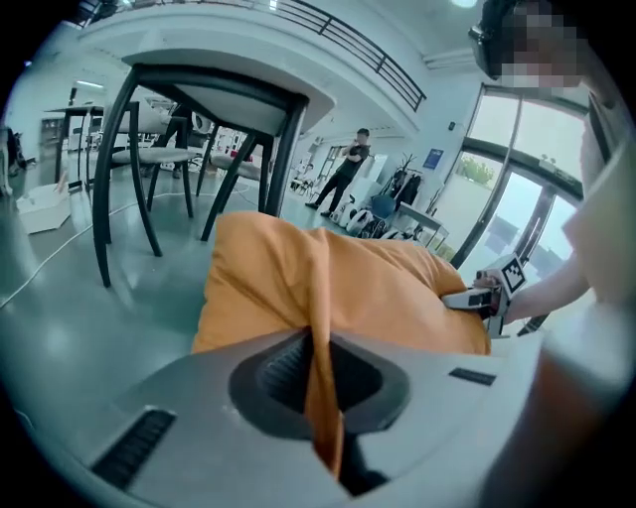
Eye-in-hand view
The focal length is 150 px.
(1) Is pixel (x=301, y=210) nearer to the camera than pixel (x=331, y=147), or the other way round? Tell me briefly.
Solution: Pixel (x=301, y=210), it seems.
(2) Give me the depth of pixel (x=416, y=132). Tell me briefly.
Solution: 2.36 m, roughly.
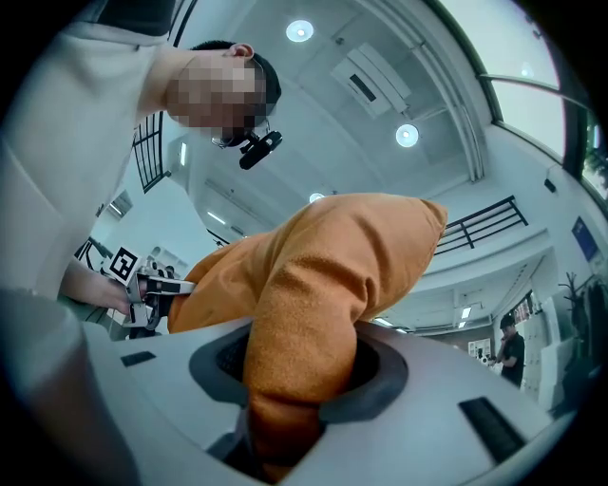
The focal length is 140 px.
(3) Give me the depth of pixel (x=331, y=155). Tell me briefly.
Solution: 4.02 m, roughly.
